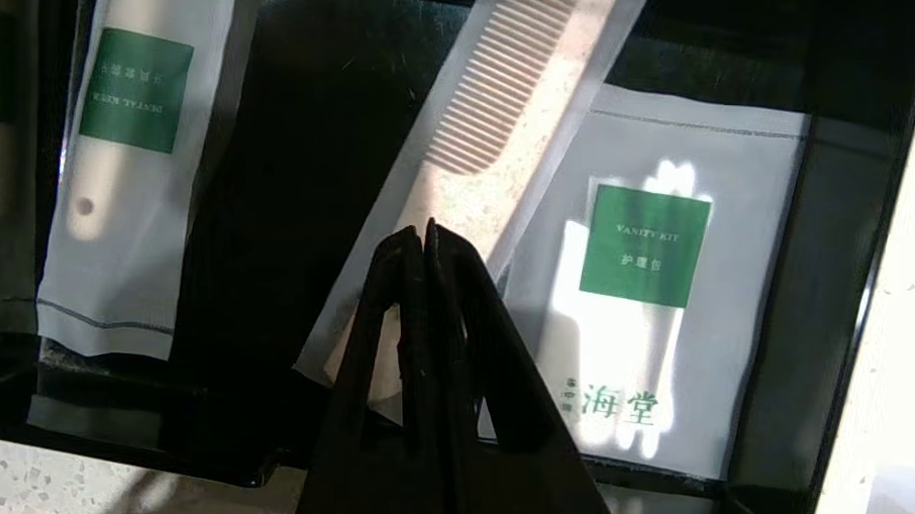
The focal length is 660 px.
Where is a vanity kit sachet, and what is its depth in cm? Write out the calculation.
Pixel: (652, 275)
Edges: (596, 455), (680, 98)
Size in pixels = sqrt((680 - 596)^2 + (455 - 98)^2) = 367 px
Physical size: about 9.7 cm
Distance from the camera = focal length * physical size / size in pixels = 660 * 9.7 / 367 = 17.4 cm
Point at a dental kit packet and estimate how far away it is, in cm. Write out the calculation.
Pixel: (137, 113)
Edges: (76, 117), (203, 140)
Size in pixels = sqrt((203 - 76)^2 + (140 - 117)^2) = 129 px
Physical size: about 3.5 cm
Distance from the camera = focal length * physical size / size in pixels = 660 * 3.5 / 129 = 17.9 cm
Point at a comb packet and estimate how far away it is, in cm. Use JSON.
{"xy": [510, 93], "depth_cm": 17.2}
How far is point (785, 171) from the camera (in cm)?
16.6
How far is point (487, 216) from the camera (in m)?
0.176
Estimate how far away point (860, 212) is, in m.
0.148
